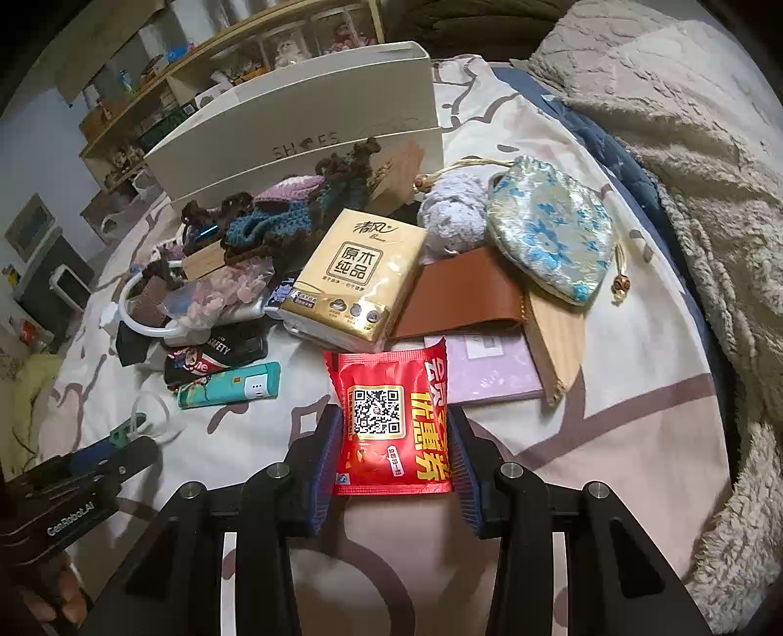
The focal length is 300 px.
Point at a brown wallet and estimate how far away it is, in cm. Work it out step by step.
Position in the image: (469, 290)
Edge pixels: (409, 296), (517, 285)
Apparent size = sqrt((517 - 409)^2 + (296 - 285)^2) = 109 px
Physical size ≈ 5.7 cm
Distance from the camera = focal length * physical size / apparent size = 300 * 5.7 / 109 = 15.7 cm
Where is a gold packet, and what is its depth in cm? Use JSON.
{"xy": [346, 299], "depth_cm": 14.0}
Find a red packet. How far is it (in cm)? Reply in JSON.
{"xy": [392, 394], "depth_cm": 11.4}
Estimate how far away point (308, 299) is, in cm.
14.1
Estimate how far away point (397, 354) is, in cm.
12.1
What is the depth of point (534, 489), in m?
0.065
